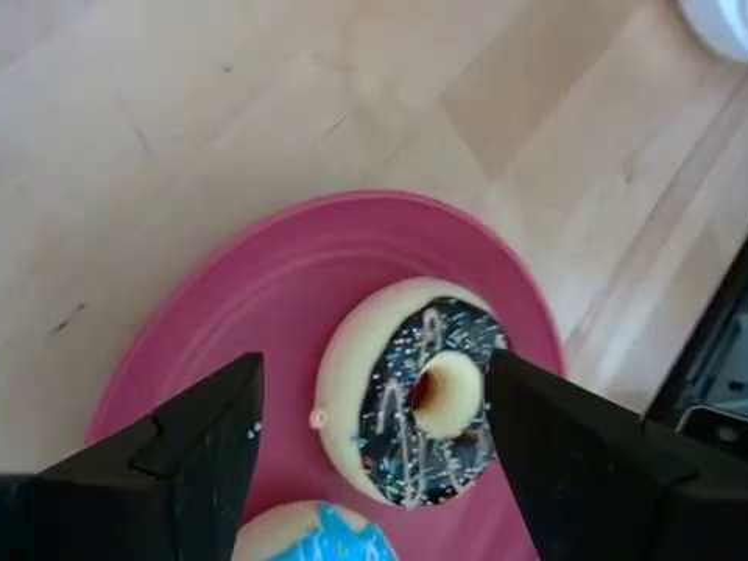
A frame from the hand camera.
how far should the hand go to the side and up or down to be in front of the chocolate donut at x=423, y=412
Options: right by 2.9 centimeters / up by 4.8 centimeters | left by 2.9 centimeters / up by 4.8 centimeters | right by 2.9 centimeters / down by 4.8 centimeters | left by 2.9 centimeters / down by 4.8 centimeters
right by 2.9 centimeters / down by 4.8 centimeters
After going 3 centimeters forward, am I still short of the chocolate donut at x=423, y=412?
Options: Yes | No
Yes
